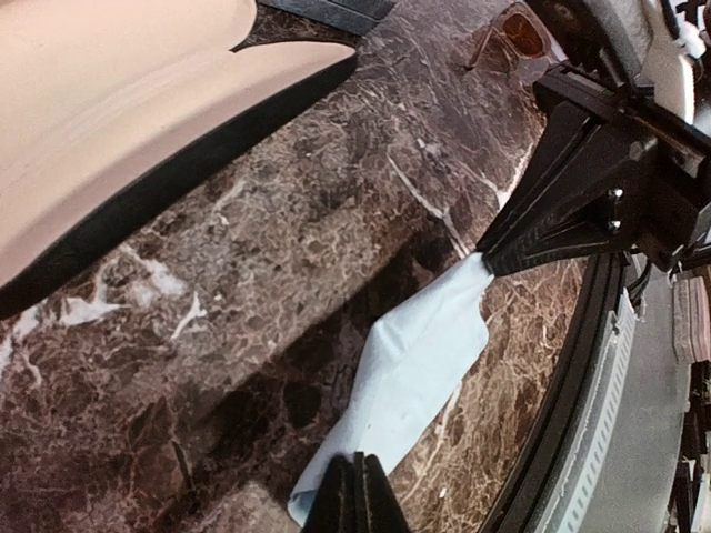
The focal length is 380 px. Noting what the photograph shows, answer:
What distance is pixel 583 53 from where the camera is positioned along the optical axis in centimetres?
10.1

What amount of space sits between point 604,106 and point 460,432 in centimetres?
16.5

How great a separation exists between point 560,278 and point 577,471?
5.91 inches

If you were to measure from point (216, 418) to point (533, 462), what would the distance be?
0.196 metres

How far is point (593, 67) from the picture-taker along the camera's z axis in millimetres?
103

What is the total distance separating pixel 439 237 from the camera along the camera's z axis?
194 millimetres

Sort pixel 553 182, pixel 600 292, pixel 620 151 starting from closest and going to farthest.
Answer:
pixel 620 151 < pixel 553 182 < pixel 600 292

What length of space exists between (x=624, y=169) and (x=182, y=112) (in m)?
0.165

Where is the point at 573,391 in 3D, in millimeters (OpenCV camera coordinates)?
(171, 92, 241)

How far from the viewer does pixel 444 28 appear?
27.1 cm

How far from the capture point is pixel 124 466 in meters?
0.095

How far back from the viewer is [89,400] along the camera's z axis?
0.095 m

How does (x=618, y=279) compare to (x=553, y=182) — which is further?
(x=618, y=279)

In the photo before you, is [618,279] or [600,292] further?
[618,279]

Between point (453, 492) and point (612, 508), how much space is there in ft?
0.824

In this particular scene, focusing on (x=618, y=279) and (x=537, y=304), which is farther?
(x=618, y=279)

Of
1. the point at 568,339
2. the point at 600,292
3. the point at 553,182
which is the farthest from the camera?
the point at 600,292

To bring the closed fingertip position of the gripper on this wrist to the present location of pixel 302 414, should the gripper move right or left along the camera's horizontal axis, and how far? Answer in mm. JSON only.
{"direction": "left", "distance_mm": 18}

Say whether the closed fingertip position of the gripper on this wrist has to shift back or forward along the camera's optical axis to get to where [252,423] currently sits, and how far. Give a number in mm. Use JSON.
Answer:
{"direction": "forward", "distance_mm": 30}

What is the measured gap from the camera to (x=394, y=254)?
175mm

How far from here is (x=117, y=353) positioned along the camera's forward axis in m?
0.104

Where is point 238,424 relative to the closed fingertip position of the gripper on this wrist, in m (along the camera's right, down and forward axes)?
(-0.039, -0.001, 0.027)

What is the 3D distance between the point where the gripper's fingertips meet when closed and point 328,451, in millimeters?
9

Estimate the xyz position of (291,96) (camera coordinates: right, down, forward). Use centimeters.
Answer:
(-1.6, -5.1, 10.4)

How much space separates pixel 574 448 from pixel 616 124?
226 mm

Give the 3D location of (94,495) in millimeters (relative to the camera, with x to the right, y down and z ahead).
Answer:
(-79, 72, 87)

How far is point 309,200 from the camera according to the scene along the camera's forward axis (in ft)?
0.515
